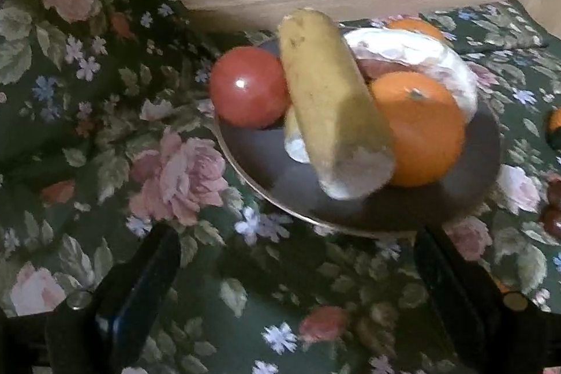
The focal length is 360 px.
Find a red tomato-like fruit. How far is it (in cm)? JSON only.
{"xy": [247, 78], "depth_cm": 19.5}
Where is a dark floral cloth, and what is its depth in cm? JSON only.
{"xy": [23, 112], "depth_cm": 16.6}
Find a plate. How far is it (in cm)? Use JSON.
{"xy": [395, 210], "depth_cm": 19.1}
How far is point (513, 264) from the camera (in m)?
0.17
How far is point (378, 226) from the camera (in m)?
0.17
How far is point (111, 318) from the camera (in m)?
0.06
